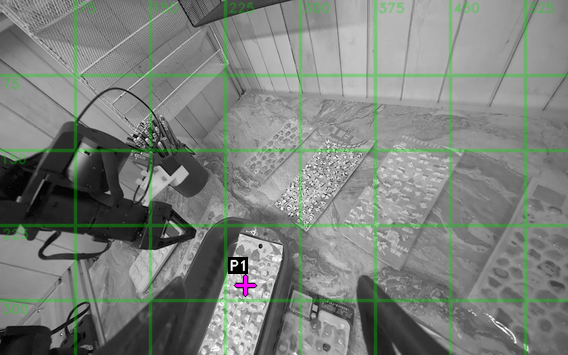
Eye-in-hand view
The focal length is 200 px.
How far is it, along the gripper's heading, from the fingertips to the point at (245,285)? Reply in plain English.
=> 169 millimetres.
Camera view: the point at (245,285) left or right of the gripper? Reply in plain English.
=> Left!
